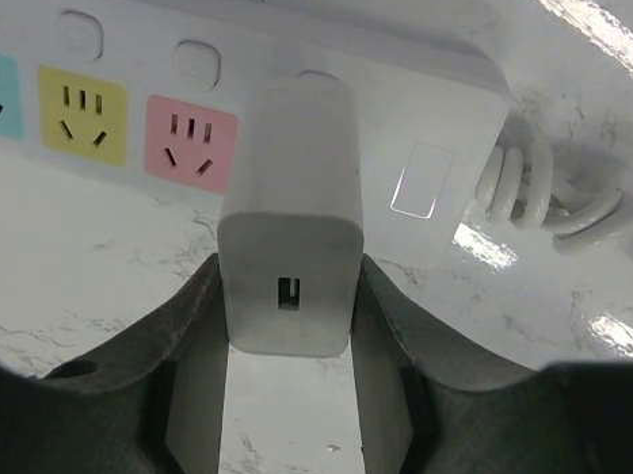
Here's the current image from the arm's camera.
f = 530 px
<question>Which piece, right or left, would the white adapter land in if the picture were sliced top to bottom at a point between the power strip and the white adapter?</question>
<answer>right</answer>
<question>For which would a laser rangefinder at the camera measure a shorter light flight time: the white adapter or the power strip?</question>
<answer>the white adapter</answer>
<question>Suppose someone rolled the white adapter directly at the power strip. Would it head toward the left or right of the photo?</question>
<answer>left</answer>
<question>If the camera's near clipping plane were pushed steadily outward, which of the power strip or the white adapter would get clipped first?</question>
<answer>the white adapter</answer>
